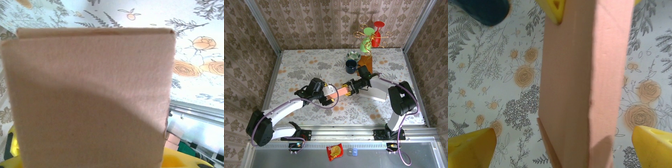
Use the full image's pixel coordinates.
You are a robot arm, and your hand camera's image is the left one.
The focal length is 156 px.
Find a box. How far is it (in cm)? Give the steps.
Location: (88, 107)
Endpoints: (11, 105), (169, 105)
Size in the image = 169 - 11 = 158 px
Real size ≈ 5.0 cm
Depth = focal length × real size / size in the image = 156 × 5.0 / 158 = 4.9 cm
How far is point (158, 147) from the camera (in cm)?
5.3
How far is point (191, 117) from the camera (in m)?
0.359
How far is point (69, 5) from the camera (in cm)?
17.9
